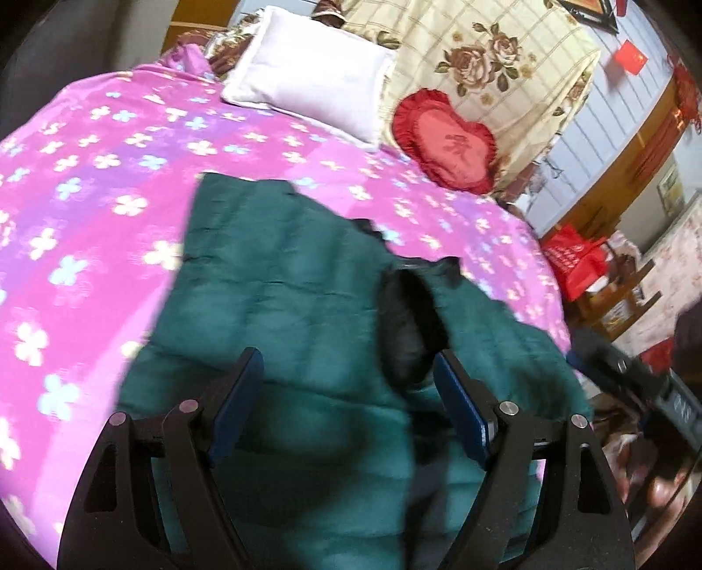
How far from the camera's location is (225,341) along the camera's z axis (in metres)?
0.158

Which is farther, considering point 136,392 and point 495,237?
point 495,237

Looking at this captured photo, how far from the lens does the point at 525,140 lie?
726mm

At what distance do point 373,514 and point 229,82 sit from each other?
0.764 meters

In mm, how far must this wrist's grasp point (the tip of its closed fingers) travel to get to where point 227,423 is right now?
70

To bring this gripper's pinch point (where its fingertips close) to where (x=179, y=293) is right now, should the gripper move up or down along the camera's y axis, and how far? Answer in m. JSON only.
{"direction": "up", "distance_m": 0.030}

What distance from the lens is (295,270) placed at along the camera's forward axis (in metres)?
0.204

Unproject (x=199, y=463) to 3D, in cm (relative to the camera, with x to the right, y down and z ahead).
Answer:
(-3.7, 4.4, 5.0)

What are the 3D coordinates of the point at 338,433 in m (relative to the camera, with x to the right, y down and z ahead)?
(-0.006, 0.100, 0.164)

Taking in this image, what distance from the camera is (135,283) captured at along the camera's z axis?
178 mm

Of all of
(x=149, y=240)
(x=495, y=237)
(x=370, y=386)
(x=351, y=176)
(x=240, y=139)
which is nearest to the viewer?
(x=370, y=386)

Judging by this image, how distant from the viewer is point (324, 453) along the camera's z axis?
5.94 inches

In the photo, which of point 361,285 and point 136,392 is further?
point 361,285

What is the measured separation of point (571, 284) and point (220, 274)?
132.7 cm

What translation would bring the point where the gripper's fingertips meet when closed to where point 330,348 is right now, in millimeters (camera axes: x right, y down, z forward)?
(-11, 7, 51)

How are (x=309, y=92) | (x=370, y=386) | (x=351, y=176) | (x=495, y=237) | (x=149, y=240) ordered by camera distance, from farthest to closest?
(x=495, y=237) > (x=309, y=92) > (x=351, y=176) > (x=149, y=240) > (x=370, y=386)

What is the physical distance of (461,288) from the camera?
0.341m

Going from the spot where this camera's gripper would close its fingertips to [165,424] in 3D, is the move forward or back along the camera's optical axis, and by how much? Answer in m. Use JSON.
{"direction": "back", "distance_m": 0.071}

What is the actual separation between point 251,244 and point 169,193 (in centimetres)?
15.8

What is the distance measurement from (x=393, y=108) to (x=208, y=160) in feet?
2.334

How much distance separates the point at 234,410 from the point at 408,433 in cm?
16.3

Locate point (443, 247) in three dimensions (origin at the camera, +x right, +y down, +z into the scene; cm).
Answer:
(17.7, -7.2, 47.0)

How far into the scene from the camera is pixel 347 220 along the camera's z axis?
316mm

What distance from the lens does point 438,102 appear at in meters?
0.748

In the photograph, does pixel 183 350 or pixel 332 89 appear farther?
pixel 332 89

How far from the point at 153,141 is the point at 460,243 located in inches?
23.26

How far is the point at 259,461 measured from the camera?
0.129 meters
